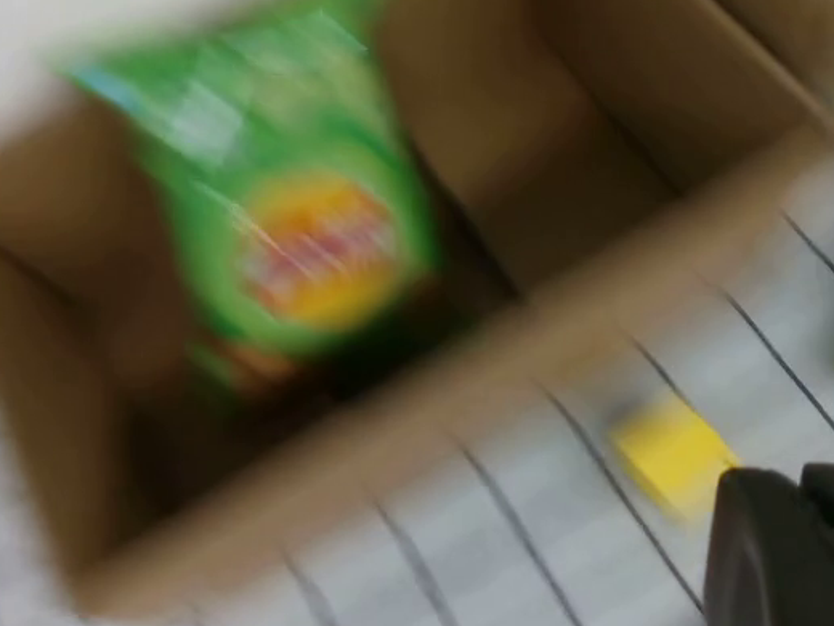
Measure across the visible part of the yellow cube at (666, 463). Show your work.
True size ≈ 4.1 cm
Endpoints: (642, 488), (708, 422)
Apparent size = √((708 − 642)² + (488 − 422)²) = 93 px
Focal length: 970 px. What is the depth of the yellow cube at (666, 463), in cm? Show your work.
Depth = focal length × true size / apparent size = 970 × 4.1 / 93 = 42.8 cm
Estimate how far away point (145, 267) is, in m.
0.554
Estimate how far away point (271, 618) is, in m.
0.466
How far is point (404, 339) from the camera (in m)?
0.487
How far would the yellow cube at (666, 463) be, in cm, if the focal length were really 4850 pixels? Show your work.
Depth = focal length × true size / apparent size = 4850 × 4.1 / 93 = 213.8 cm
